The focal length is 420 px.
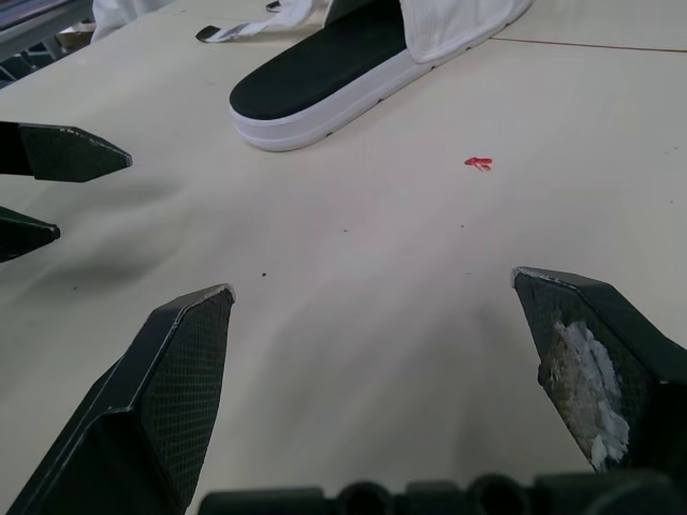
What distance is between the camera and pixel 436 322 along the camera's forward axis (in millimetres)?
157

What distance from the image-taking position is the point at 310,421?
142 millimetres

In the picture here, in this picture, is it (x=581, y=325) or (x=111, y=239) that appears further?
(x=111, y=239)

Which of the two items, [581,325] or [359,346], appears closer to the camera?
[581,325]

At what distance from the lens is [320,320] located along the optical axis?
0.170 m

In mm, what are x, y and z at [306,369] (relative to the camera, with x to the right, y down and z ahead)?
(-14, 40, 156)

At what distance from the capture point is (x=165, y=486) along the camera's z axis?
0.215ft

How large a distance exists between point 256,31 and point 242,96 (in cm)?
17.7

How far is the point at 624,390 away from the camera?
63 millimetres

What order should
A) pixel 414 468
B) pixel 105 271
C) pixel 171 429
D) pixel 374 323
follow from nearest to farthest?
pixel 171 429 → pixel 414 468 → pixel 374 323 → pixel 105 271

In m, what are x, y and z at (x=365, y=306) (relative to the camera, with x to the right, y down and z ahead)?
(0.008, 0.018, 0.169)

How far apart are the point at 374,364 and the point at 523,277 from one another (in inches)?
2.70

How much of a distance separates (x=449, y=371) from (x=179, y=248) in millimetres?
152

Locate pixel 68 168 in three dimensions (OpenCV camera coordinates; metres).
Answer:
(-0.141, -0.047, 0.212)

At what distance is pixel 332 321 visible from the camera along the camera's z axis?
16.8 cm

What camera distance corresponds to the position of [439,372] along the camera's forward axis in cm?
14.2

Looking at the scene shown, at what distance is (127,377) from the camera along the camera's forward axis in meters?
0.063

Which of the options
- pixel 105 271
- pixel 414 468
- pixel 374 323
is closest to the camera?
pixel 414 468

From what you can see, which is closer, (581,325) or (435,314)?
(581,325)

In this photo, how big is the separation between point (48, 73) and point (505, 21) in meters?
0.513

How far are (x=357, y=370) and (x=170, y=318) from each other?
89 millimetres

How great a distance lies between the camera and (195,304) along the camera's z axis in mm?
81

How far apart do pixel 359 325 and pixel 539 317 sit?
0.083 m
